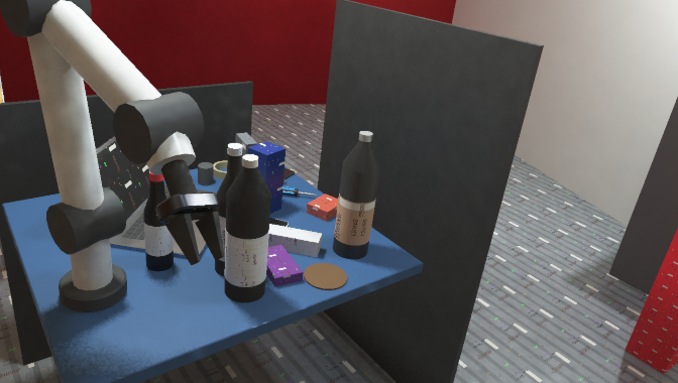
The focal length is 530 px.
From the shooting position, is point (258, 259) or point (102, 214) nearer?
point (102, 214)

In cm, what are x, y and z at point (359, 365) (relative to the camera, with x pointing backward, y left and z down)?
(-193.2, -7.3, 62.7)

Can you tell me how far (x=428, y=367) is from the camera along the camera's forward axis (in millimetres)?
1734

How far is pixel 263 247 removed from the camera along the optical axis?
1.062 metres

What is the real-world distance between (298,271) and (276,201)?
321mm

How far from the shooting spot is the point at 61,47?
0.820 meters

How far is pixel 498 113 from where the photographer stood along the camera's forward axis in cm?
133.6

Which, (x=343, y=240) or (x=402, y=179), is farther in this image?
(x=402, y=179)

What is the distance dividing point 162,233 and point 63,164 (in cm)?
27.3

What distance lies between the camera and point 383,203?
1746 mm

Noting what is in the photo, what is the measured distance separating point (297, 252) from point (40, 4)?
2.476ft

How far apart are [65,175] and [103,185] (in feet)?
1.025

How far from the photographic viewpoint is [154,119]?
788 mm

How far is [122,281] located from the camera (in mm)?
1054

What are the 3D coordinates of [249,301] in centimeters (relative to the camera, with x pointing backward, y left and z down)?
(-109.9, 18.7, 23.0)

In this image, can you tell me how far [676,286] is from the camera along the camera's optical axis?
1991 millimetres

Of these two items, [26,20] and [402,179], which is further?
[402,179]
